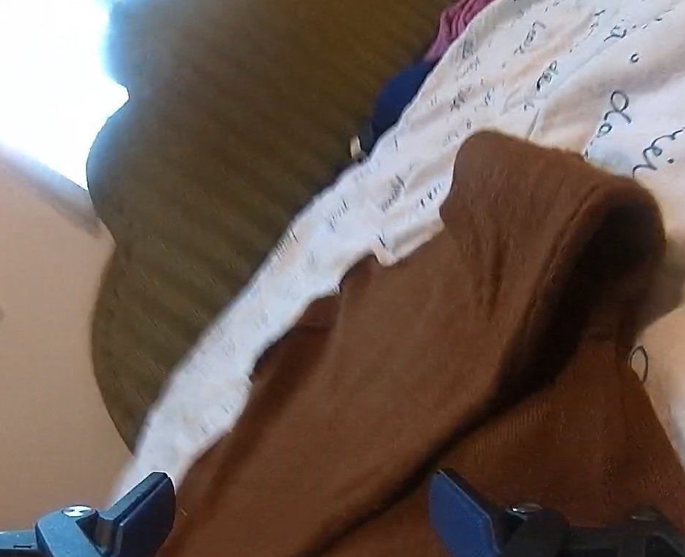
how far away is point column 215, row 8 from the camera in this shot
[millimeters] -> about 1272 mm
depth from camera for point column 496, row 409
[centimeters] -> about 16.9 cm
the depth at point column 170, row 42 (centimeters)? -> about 123.7 cm
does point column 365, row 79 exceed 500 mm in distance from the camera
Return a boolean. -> true
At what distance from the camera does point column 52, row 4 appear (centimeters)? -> about 135.3 cm
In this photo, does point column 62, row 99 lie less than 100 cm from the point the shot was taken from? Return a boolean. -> false
